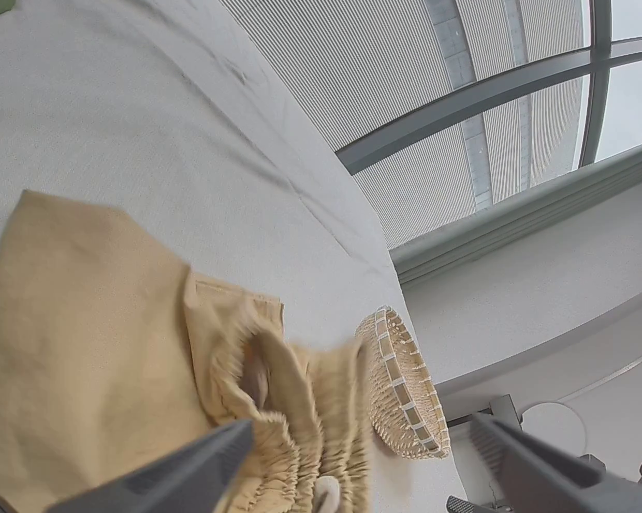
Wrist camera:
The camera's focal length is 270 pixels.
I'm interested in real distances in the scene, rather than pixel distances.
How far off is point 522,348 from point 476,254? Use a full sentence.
The straight-line distance between point 476,254 and point 522,348 is 28.7in.
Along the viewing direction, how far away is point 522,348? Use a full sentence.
Point 522,348 sits 54.8in from the camera.
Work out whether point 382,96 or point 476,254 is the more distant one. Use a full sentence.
In this photo, of point 382,96 and point 476,254, the more distant one is point 476,254.
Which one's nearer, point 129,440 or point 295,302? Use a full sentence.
Of the two, point 129,440 and point 295,302, the one nearest the camera is point 129,440.
